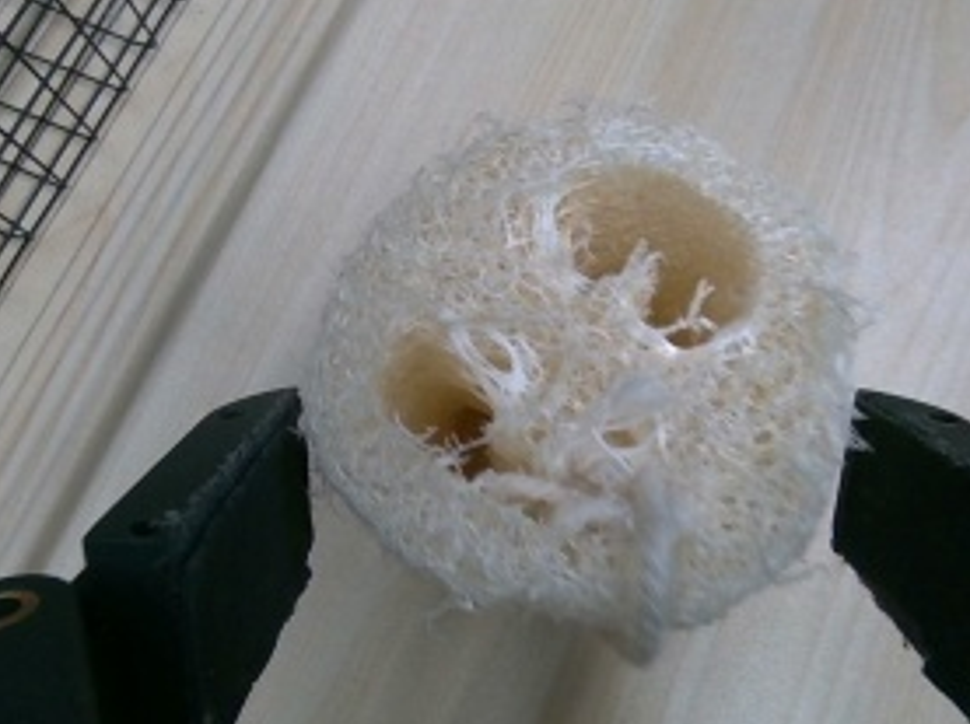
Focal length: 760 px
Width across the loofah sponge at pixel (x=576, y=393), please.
5.8 cm
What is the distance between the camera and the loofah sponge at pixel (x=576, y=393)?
8.1 cm
